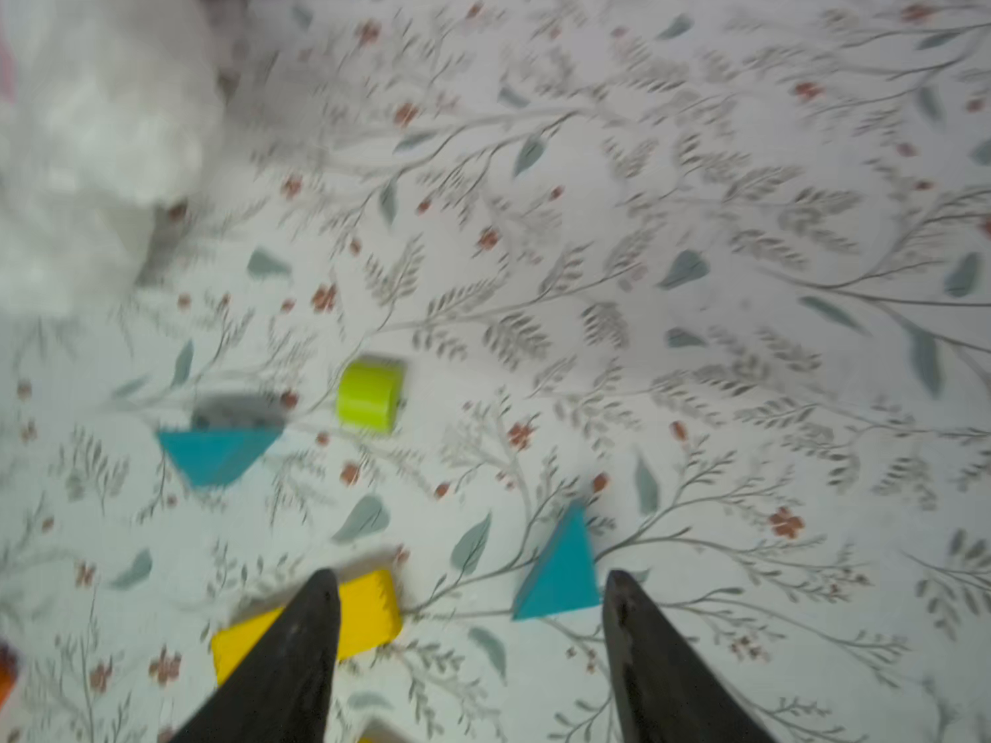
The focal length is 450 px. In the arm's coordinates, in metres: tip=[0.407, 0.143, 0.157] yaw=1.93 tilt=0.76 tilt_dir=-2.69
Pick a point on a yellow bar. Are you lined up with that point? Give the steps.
Yellow bar: pixel (372, 612)
Spot straight below the gripper: (497, 534)
Offset right in the picture ≈ -0.060 m
Offset up in the picture ≈ -0.033 m
Picture right, in the arm's axes = (cos(yaw), sin(yaw)) = (cos(1.93), sin(1.93)) = (-0.352, 0.936)
Picture up, in the arm's axes = (-sin(yaw), cos(yaw)) = (-0.936, -0.352)
Move = offset right × picture right + offset up × picture up = -0.060 × (-0.352, 0.936) + (-0.033) × (-0.936, -0.352) = (0.052, -0.045) m
Target = tip + move = (0.407, 0.143) + (0.052, -0.045) = (0.459, 0.098) m
Length of the move = √(0.052² + (-0.045)²) = 0.069 m
Lined up (within 0.02 m)? 0.069 ≥ 0.02, so no
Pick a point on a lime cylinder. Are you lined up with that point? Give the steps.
Lime cylinder: pixel (369, 395)
Spot straight below the gripper: (497, 534)
Offset right in the picture ≈ -0.068 m
Offset up in the picture ≈ 0.066 m
Picture right, in the arm's axes = (cos(yaw), sin(yaw)) = (cos(1.93), sin(1.93)) = (-0.352, 0.936)
Picture up, in the arm's axes = (-sin(yaw), cos(yaw)) = (-0.936, -0.352)
Move = offset right × picture right + offset up × picture up = -0.068 × (-0.352, 0.936) + 0.066 × (-0.936, -0.352) = (-0.038, -0.087) m
Target = tip + move = (0.407, 0.143) + (-0.038, -0.087) = (0.369, 0.056) m
Length of the move = √((-0.038)² + (-0.087)²) = 0.095 m
Lined up (within 0.02 m)? 0.095 ≥ 0.02, so no
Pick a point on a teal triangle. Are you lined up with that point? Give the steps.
Teal triangle: pixel (560, 570)
Spot straight below the gripper: (497, 534)
Offset right in the picture ≈ 0.030 m
Offset up in the picture ≈ -0.011 m
Picture right, in the arm's axes = (cos(yaw), sin(yaw)) = (cos(1.93), sin(1.93)) = (-0.352, 0.936)
Picture up, in the arm's axes = (-sin(yaw), cos(yaw)) = (-0.936, -0.352)
Move = offset right × picture right + offset up × picture up = 0.030 × (-0.352, 0.936) + (-0.011) × (-0.936, -0.352) = (0.000, 0.032) m
Target = tip + move = (0.407, 0.143) + (0.000, 0.032) = (0.407, 0.175) m
Length of the move = √(0.000² + 0.032²) = 0.032 m
Lined up (within 0.02 m)? 0.032 ≥ 0.02, so no
